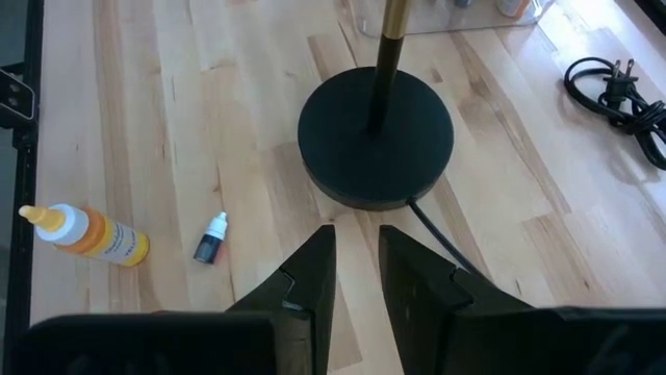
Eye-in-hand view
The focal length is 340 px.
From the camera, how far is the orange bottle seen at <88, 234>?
24.6 centimeters.
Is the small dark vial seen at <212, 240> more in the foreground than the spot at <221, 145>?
Yes.
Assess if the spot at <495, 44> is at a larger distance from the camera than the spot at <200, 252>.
Yes.
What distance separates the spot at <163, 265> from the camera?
31.4 centimeters.
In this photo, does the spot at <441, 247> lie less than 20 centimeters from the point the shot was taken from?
No.
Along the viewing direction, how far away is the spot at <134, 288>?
30.7 centimeters.
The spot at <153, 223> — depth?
32.9 centimeters.
